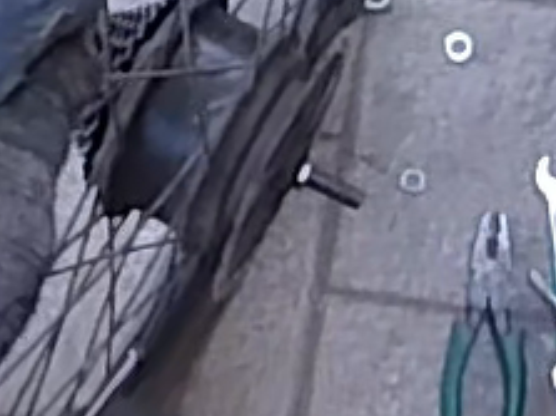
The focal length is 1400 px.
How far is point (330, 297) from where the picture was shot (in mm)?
1023

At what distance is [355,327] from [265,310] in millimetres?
66

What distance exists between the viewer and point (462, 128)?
1.040m

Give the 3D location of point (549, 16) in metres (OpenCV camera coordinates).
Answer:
(0.207, -0.147, 1.059)

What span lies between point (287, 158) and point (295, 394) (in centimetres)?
32.3

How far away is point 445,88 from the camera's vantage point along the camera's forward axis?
1049 millimetres

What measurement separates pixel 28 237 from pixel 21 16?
0.063 m

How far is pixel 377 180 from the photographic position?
103.6 centimetres

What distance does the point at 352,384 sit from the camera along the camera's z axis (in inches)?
39.22

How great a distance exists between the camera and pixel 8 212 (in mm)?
402

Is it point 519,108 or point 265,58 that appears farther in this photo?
point 519,108

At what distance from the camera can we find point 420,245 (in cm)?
102.2

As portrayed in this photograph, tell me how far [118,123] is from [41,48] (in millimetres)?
246

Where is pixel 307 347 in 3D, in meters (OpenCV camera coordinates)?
(0.022, 0.101, 1.009)

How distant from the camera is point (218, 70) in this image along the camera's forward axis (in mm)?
688

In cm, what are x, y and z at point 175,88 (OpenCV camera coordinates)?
(-4.9, -5.8, 68.5)

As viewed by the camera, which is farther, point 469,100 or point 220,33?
point 469,100

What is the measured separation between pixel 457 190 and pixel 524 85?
9.7 cm

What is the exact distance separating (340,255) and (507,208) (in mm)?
128

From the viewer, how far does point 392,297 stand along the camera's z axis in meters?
1.018

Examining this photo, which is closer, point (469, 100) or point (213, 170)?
point (213, 170)
